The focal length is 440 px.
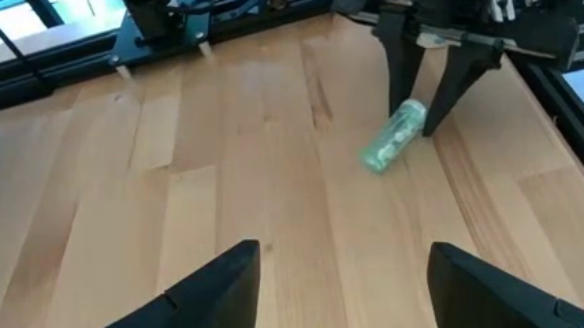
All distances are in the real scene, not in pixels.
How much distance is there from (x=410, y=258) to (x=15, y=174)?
0.425m

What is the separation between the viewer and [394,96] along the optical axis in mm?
367

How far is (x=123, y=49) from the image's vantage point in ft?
1.823

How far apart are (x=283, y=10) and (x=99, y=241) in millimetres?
329

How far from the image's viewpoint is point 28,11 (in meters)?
2.362

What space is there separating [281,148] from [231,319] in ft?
1.096

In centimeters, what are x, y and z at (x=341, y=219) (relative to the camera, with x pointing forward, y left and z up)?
(33.9, -3.8, -4.3)

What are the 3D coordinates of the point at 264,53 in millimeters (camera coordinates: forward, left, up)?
(517, 31, 126)

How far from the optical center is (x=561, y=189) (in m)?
0.309

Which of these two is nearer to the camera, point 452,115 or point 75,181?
point 452,115

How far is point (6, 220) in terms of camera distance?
437 millimetres

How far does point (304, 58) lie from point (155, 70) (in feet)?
0.626

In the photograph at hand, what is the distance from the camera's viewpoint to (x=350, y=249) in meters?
0.319

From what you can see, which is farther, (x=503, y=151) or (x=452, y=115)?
(x=452, y=115)

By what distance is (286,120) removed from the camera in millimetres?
431

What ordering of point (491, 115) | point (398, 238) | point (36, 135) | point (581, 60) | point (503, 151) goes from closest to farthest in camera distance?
1. point (398, 238)
2. point (503, 151)
3. point (491, 115)
4. point (36, 135)
5. point (581, 60)

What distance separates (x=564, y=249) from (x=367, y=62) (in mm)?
262

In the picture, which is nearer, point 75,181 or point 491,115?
point 491,115

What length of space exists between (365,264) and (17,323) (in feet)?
0.925

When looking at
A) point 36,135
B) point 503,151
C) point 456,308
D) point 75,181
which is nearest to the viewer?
point 456,308

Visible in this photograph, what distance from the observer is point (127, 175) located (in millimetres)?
437

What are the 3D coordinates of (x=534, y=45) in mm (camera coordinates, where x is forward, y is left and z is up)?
(290, -160, 78)

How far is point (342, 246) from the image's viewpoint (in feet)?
1.058
